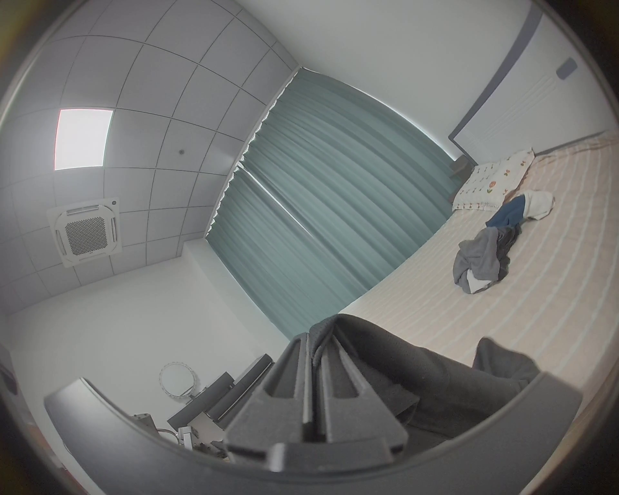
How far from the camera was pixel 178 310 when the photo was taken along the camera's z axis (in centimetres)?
213.8

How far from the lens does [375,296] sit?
129.6 cm

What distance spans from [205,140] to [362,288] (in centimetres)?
266.9

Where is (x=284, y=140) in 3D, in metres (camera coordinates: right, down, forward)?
(-0.322, -1.392, 1.941)

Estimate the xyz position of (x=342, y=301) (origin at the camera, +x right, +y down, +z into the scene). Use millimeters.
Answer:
(428, 693, 2064)

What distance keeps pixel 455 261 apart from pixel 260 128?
8.726 feet

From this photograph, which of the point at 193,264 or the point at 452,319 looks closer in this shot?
the point at 452,319

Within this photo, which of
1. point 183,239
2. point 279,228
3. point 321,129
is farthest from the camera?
point 183,239

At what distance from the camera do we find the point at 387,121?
4.639 ft

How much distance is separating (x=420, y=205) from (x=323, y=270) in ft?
4.373

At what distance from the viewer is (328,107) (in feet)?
5.305

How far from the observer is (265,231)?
2352 millimetres

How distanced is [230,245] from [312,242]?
5.171 ft

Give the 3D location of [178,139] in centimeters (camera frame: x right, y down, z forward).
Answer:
(-147.0, -121.7, 136.7)

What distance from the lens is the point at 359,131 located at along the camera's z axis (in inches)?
61.27

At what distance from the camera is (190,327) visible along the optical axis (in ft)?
6.839

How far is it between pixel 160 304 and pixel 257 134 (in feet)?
9.832

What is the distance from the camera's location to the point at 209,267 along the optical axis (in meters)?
2.686

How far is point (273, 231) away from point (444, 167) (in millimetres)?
2204

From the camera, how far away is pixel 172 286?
7.592 feet

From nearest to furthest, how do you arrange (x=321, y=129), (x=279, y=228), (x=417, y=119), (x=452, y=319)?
(x=452, y=319)
(x=417, y=119)
(x=321, y=129)
(x=279, y=228)

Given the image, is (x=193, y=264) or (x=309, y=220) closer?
(x=309, y=220)

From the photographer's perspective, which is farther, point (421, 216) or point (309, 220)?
point (309, 220)
